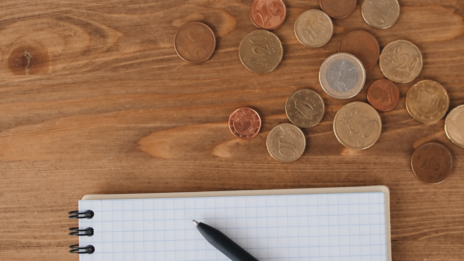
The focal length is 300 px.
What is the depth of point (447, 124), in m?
0.15
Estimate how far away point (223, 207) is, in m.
0.15
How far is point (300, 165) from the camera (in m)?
0.15
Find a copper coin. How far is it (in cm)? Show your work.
Pixel: (432, 162)
Opposite edges: (414, 153), (450, 172)
Size in the image = √((450 - 414)² + (172 - 153)²) = 41 px
Physical size ≈ 2.1 cm
Depth = focal length × physical size / size in the image = 300 × 2.1 / 41 = 15.4 cm
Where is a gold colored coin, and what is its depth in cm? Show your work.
Pixel: (357, 125)
Opposite edges: (335, 115), (379, 135)
Size in the image = √((379 - 335)² + (135 - 115)²) = 48 px
Physical size ≈ 2.5 cm
Depth = focal length × physical size / size in the image = 300 × 2.5 / 48 = 15.6 cm
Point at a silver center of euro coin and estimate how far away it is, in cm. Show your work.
Pixel: (342, 76)
Opposite edges: (339, 60), (344, 91)
Size in the image = √((344 - 339)² + (91 - 60)²) = 31 px
Physical size ≈ 1.6 cm
Depth = focal length × physical size / size in the image = 300 × 1.6 / 31 = 15.5 cm
